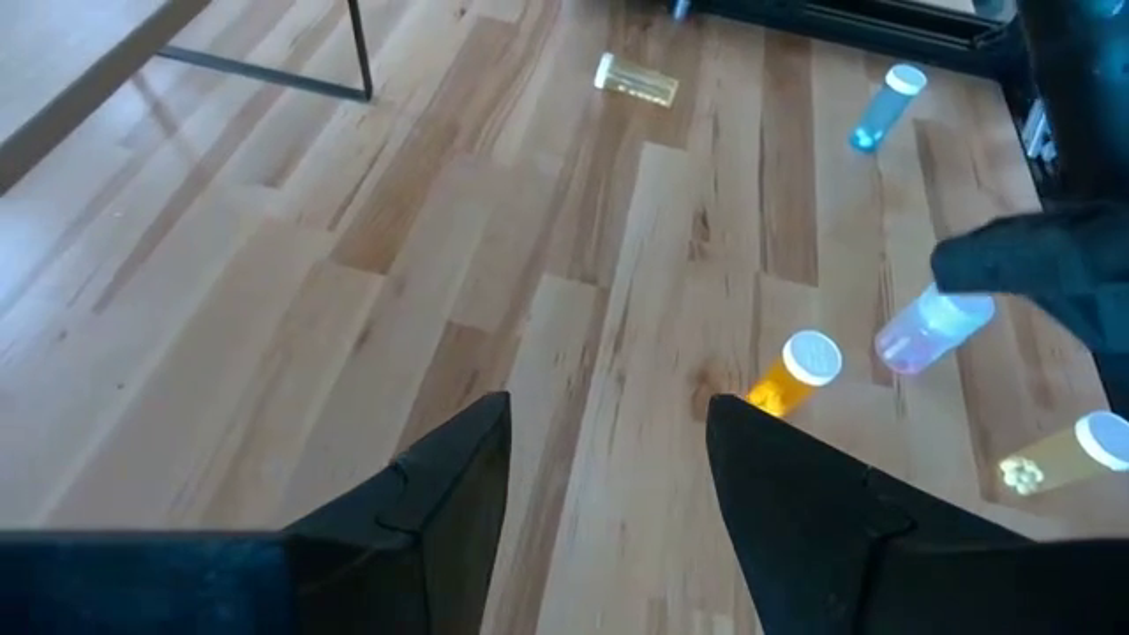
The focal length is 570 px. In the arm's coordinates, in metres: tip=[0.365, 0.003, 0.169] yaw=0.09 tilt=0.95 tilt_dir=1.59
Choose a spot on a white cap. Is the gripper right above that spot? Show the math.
White cap: pixel (814, 358)
Spot straight below the gripper: (548, 590)
Offset right in the image: about 0.120 m
Offset up in the image: about 0.093 m
Image right, in the arm's axes = (cos(yaw), sin(yaw)) = (cos(0.09), sin(0.09)) = (0.996, 0.090)
Image up, in the arm's axes = (-sin(yaw), cos(yaw)) = (-0.090, 0.996)
Move = offset right * image right + offset up * image up = 0.120 * (0.996, 0.090) + 0.093 * (-0.090, 0.996) = (0.111, 0.103) m
Target = tip + move = (0.365, 0.003) + (0.111, 0.103) = (0.476, 0.106) m
Length of the move = sqrt(0.111^2 + 0.103^2) = 0.151 m
Lined up (within 0.02 m)? 0.151 >= 0.02, so no
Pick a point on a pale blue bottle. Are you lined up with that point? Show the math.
Pale blue bottle: pixel (904, 85)
Spot straight below the gripper: (548, 590)
Offset right in the image: about 0.242 m
Offset up in the image: about 0.323 m
Image right, in the arm's axes = (cos(yaw), sin(yaw)) = (cos(0.09), sin(0.09)) = (0.996, 0.090)
Image up, in the arm's axes = (-sin(yaw), cos(yaw)) = (-0.090, 0.996)
Move = offset right * image right + offset up * image up = 0.242 * (0.996, 0.090) + 0.323 * (-0.090, 0.996) = (0.212, 0.343) m
Target = tip + move = (0.365, 0.003) + (0.212, 0.343) = (0.577, 0.346) m
Length of the move = sqrt(0.212^2 + 0.343^2) = 0.403 m
Lined up (within 0.02 m)? 0.403 >= 0.02, so no
